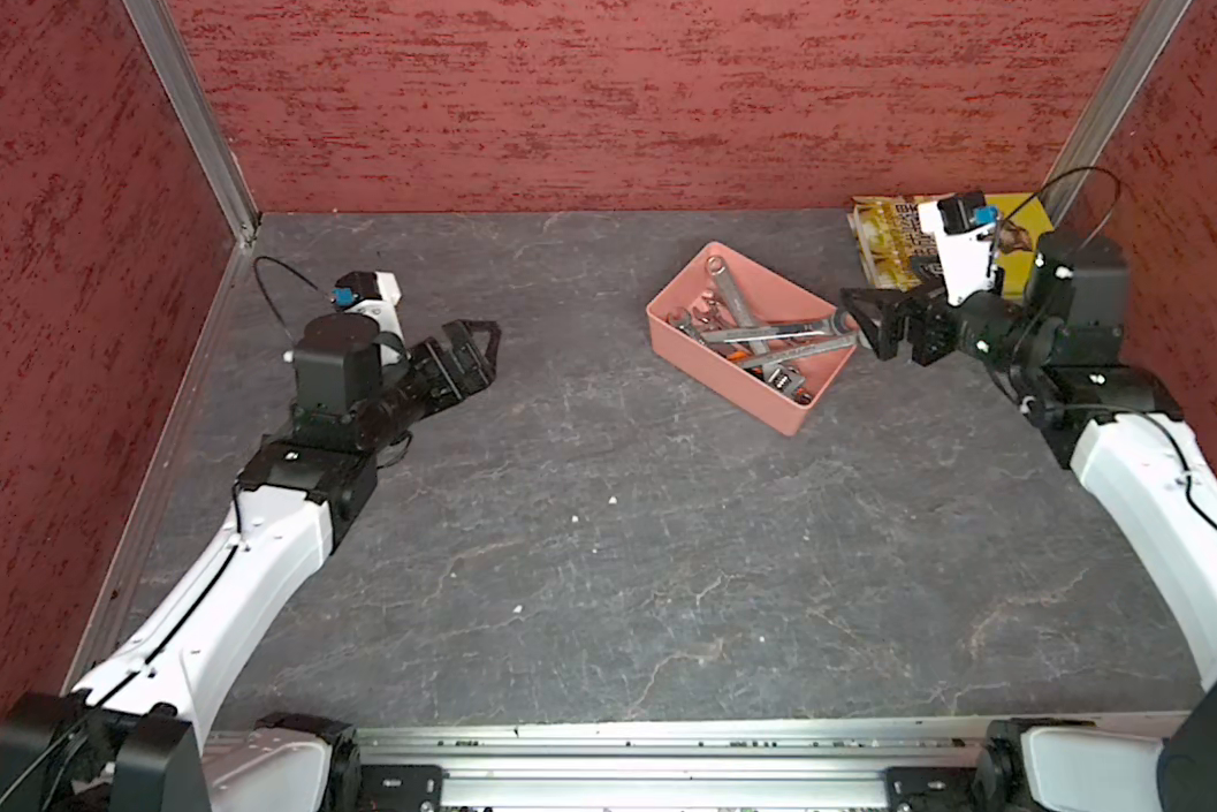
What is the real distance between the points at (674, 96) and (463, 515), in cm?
59.2
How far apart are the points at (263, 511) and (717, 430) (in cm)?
58.8
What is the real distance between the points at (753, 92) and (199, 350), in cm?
83.0
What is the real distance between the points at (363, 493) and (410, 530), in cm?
32.7
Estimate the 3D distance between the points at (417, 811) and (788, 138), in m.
0.898
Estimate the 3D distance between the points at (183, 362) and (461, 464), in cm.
43.5
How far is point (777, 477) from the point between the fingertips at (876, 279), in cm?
28.7
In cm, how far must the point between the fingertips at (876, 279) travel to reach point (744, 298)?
29.3
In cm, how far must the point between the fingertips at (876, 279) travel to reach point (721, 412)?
29.7
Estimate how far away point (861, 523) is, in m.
0.942
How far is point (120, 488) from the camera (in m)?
0.969
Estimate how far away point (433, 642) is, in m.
0.853
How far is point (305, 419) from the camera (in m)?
0.638
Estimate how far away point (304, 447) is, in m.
0.634
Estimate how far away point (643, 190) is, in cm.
123.4
